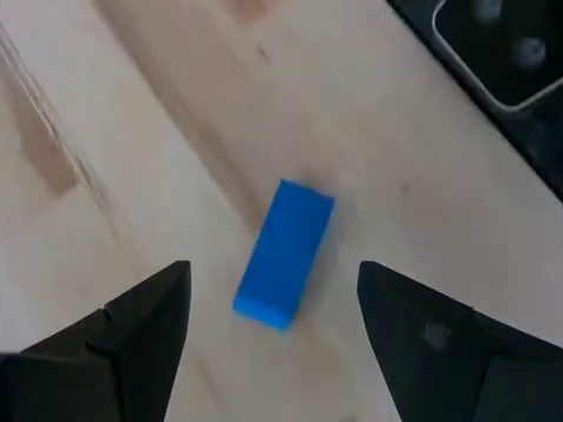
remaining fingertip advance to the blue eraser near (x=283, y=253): 2.2 centimetres.
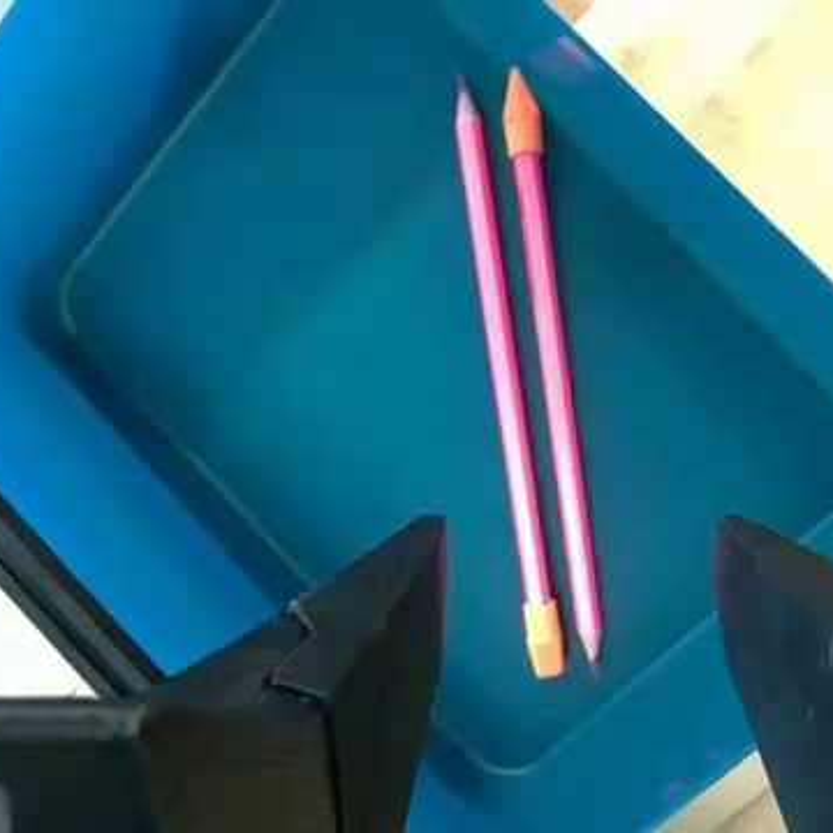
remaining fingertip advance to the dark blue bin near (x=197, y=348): 15.5 centimetres.
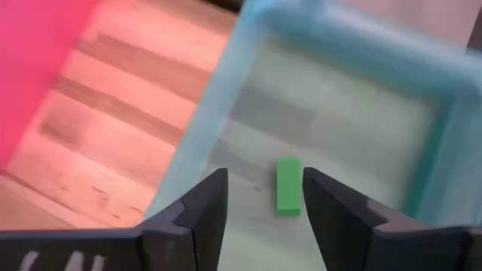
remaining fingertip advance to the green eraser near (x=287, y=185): 8.5 centimetres.
